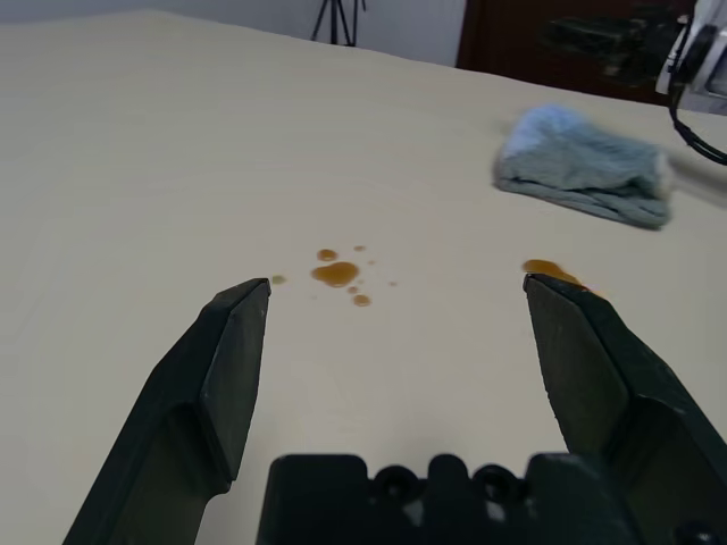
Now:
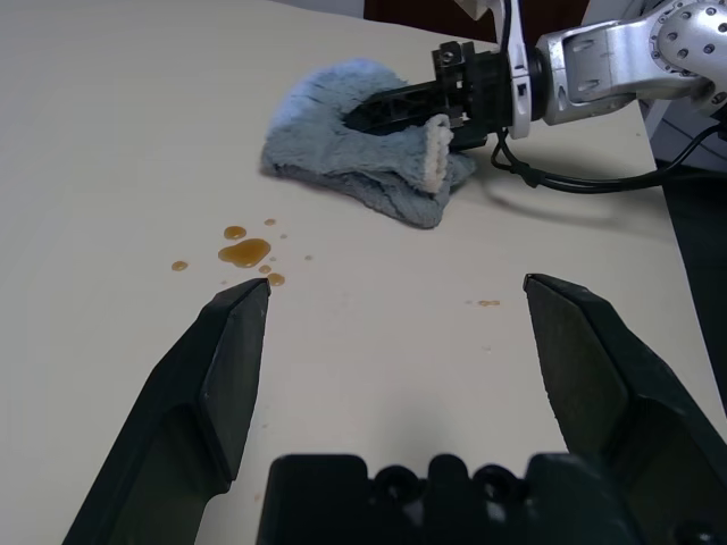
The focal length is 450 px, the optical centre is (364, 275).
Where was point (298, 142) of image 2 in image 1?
moved
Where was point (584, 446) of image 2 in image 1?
on the gripper
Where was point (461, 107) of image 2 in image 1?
hidden
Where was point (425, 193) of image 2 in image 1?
moved
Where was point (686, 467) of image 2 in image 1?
on the gripper
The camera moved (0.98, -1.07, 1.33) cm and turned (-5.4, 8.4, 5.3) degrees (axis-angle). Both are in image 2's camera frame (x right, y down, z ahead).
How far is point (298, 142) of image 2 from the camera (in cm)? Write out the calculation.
In image 1: it moved, so can't triangulate
Estimated depth: about 32.2 cm
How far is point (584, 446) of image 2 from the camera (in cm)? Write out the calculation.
In image 1: it moves with the camera, so can't triangulate
Estimated depth: about 8.7 cm
